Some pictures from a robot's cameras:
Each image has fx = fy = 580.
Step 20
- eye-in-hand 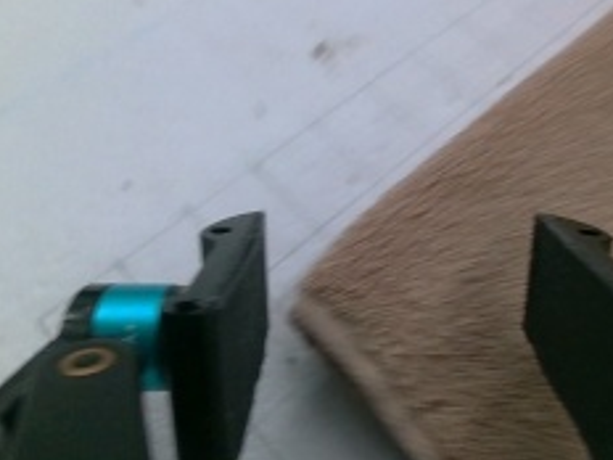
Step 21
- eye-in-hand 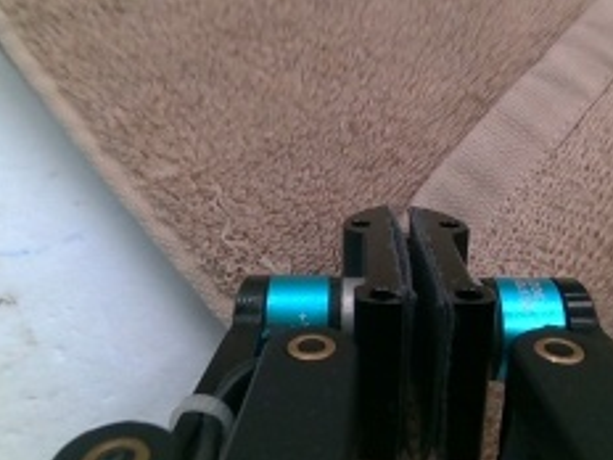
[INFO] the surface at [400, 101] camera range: 5.9 in
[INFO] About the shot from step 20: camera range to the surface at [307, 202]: 5.5 in
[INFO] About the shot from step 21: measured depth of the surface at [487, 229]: 4.7 in
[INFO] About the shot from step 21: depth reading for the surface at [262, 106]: 5.7 in
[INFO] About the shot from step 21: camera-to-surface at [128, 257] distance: 5.1 in
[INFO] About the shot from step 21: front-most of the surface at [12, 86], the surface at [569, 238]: The surface at [569, 238]
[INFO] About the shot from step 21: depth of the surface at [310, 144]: 5.4 in
